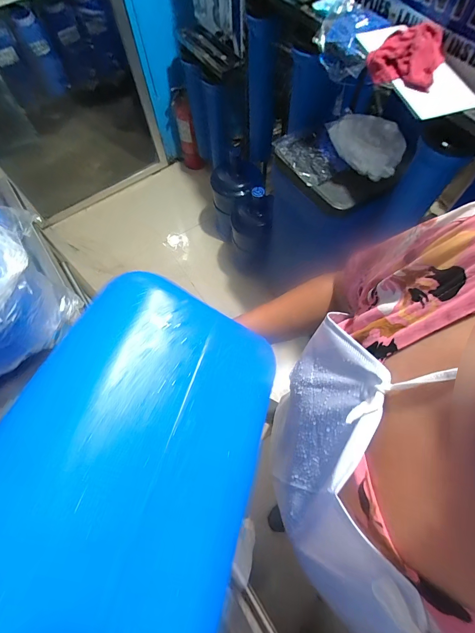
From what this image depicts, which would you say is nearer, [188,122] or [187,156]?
[188,122]

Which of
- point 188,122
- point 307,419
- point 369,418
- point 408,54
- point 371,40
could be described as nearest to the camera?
point 369,418

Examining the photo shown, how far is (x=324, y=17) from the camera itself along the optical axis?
0.764 m

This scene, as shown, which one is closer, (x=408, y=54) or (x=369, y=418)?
(x=369, y=418)

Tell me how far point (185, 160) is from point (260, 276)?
0.976 m

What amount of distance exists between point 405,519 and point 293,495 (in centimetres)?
13.5

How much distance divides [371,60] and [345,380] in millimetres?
770

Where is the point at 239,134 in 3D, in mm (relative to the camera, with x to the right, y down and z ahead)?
(15, -1035, 1772)

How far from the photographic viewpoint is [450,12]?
671mm

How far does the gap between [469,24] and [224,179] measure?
96.2 cm

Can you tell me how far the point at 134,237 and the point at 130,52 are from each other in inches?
36.41

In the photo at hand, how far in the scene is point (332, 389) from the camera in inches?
11.20

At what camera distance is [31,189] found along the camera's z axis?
6.647ft

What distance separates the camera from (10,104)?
2003mm

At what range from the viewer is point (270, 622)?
2.097 feet

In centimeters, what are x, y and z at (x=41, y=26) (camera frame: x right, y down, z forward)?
(-114.9, -170.2, 181.6)

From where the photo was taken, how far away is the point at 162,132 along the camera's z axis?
179.6 centimetres

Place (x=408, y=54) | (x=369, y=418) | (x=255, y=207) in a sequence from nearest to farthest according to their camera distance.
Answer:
(x=369, y=418) → (x=408, y=54) → (x=255, y=207)

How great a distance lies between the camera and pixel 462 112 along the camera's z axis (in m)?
0.662

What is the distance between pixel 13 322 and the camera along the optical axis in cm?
46.2

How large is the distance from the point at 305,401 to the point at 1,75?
2.709 meters

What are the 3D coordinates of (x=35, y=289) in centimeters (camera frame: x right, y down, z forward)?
(-33.6, -4.5, 51.2)

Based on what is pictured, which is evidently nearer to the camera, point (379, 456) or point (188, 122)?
point (379, 456)
